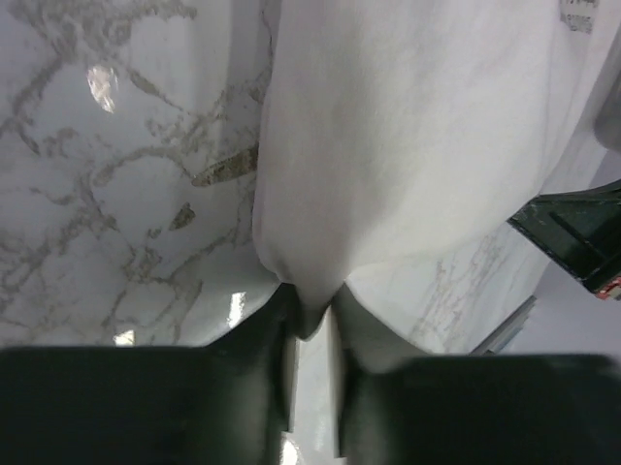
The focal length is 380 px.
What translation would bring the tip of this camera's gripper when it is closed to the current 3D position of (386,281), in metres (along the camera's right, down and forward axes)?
(0.043, 0.009, 0.071)

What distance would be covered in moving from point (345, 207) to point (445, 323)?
0.273 metres

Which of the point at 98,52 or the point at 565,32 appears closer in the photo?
the point at 98,52

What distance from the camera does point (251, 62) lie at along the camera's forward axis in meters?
0.101

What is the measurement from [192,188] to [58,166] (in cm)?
3.3

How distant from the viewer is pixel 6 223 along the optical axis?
79 mm

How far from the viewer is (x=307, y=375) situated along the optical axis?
0.205m

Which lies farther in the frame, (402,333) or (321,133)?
(402,333)

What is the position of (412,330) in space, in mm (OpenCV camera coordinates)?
(75, 75, 296)

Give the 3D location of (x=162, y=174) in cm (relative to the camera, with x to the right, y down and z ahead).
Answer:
(-4.0, -1.5, 9.8)

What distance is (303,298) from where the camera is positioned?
0.130 m

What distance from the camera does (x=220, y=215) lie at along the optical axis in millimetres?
117

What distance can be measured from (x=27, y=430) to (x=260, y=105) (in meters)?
0.095

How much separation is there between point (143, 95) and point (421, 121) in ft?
0.267

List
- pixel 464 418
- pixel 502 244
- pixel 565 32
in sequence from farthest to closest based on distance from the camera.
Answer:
pixel 502 244 > pixel 565 32 > pixel 464 418

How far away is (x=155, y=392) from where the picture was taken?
32 mm

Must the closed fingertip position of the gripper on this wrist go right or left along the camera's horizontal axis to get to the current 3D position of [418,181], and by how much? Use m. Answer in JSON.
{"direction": "right", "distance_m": 0.037}

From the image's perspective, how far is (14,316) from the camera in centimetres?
8.8

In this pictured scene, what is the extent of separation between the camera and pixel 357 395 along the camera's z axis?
0.048 meters

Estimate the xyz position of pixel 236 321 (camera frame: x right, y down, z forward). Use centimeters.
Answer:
(-3.0, 3.3, 14.4)

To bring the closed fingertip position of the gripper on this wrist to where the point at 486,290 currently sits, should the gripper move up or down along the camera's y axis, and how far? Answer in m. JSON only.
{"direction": "down", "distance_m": 0.042}

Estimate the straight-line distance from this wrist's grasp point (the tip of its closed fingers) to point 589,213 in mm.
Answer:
233

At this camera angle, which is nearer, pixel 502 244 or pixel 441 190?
pixel 441 190

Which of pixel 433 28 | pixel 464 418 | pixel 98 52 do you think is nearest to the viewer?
pixel 464 418

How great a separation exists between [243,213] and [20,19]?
0.230 ft

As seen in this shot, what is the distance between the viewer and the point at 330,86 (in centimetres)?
10.5

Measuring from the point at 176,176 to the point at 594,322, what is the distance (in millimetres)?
798
